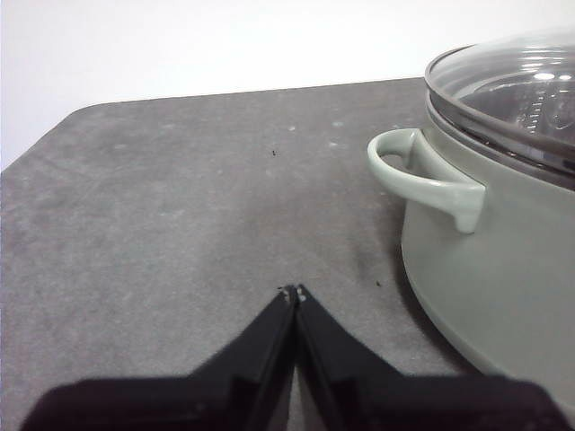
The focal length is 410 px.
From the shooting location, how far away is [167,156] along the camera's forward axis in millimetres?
530

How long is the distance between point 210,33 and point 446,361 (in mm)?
643

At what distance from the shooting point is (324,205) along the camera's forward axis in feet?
1.33

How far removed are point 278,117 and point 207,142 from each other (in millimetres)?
125

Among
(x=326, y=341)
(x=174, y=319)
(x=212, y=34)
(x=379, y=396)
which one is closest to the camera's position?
(x=379, y=396)

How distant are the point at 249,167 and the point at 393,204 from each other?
0.595 feet

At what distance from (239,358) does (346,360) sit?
2.2 cm

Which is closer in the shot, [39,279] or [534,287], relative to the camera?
[534,287]

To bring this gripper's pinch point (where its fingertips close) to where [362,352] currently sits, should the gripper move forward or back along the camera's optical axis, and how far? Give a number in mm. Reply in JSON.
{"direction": "back", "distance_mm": 45}

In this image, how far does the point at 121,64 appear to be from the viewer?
0.71m

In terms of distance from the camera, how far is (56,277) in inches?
13.33

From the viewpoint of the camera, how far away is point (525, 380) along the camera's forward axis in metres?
0.19

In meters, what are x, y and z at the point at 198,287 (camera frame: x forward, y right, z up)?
(0.317, -0.075, -0.056)

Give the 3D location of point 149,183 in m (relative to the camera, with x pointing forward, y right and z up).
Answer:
(0.472, -0.167, 0.037)

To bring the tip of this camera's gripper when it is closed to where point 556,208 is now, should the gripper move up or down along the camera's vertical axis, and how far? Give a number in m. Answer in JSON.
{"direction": "up", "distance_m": 0.030}

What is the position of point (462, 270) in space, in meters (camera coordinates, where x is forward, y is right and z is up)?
(0.207, 0.085, -0.028)

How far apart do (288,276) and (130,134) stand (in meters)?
0.41

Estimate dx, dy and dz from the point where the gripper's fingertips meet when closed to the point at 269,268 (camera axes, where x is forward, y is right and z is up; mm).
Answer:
(198, -20, -16)

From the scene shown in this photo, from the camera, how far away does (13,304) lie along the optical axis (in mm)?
315

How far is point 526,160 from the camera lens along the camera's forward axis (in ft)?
0.52

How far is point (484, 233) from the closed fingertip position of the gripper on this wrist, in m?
0.10

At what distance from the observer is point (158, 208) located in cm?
42.1

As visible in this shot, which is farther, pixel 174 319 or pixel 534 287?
pixel 174 319

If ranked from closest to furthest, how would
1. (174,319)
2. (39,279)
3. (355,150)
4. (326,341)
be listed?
(326,341) < (174,319) < (39,279) < (355,150)

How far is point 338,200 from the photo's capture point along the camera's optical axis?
0.41 meters

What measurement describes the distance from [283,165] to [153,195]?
5.97 inches
